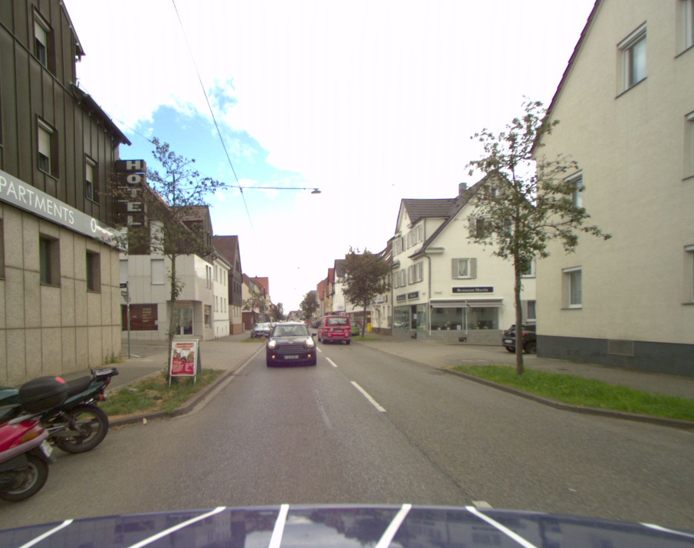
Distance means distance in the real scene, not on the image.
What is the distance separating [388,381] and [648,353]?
670cm

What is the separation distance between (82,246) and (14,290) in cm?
322

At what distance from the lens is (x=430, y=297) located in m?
25.7

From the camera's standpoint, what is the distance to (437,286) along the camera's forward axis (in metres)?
26.1

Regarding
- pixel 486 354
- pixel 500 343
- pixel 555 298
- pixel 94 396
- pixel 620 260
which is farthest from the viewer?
pixel 500 343

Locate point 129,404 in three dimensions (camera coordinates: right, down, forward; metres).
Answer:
(-4.36, 2.58, 6.34)

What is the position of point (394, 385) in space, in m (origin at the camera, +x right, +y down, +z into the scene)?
(1.11, 2.73, 8.86)

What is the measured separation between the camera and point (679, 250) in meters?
10.1

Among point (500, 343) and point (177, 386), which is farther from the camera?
point (500, 343)

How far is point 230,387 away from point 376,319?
1252 inches

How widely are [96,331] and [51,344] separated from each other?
2.27 metres

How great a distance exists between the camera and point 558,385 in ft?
27.8

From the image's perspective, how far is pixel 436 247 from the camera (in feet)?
85.6

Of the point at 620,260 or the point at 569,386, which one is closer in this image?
the point at 569,386

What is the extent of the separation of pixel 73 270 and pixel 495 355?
1516 cm

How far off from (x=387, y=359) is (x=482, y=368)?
419 centimetres

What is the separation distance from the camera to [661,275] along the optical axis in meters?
10.5

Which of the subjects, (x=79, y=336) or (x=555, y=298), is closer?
(x=79, y=336)

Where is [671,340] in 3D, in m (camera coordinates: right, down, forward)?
(7.65, 1.71, 10.06)

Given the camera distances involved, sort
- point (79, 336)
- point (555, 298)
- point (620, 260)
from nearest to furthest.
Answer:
point (79, 336)
point (620, 260)
point (555, 298)

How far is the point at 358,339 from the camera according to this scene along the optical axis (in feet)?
91.5

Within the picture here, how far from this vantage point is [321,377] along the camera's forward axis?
32.1 feet

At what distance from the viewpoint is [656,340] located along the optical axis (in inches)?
409
